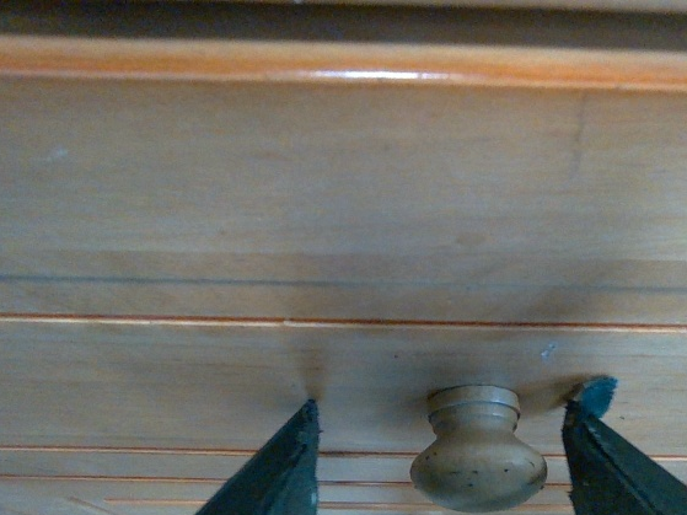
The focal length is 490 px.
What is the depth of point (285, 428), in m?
0.09
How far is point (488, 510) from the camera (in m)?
0.09
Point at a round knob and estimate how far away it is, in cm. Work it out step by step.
Position in the image: (478, 467)
Opposite edges: (478, 386), (478, 511)
Size in the image = 511 − 386 = 125 px
Real size ≈ 2.3 cm
Depth = focal length × real size / size in the image = 490 × 2.3 / 125 = 9.0 cm
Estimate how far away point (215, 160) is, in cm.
5.0
